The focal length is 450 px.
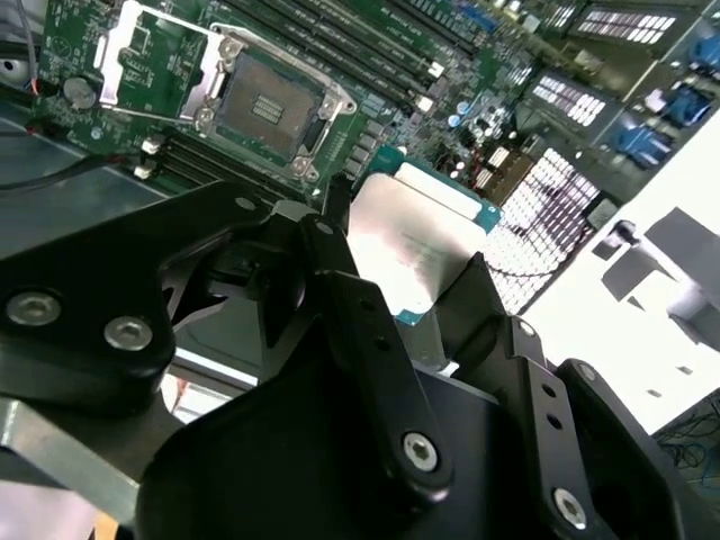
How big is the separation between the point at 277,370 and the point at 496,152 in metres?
0.251

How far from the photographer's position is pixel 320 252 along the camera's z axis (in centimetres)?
10.1

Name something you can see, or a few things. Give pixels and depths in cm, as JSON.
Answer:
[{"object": "cpu", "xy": [411, 241], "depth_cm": 14.3}]

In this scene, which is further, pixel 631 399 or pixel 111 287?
pixel 631 399

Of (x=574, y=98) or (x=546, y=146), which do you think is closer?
(x=574, y=98)

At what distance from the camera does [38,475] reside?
0.223 ft

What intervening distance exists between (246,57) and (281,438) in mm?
271

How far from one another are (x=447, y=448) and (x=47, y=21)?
340mm

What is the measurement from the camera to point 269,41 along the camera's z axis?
10.81 inches

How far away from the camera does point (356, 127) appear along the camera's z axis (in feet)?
0.993

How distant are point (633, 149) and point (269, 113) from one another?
214mm

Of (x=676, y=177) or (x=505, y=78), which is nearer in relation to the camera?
(x=676, y=177)

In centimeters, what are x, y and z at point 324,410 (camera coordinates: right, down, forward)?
(-0.5, 2.3, 7.2)

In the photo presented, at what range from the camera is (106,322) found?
0.065 meters

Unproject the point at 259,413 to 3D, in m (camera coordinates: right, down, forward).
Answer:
(-0.015, 0.022, 0.066)

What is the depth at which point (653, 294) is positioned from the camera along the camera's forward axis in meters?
0.384

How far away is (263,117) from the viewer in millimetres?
299

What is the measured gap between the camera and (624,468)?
0.294 ft
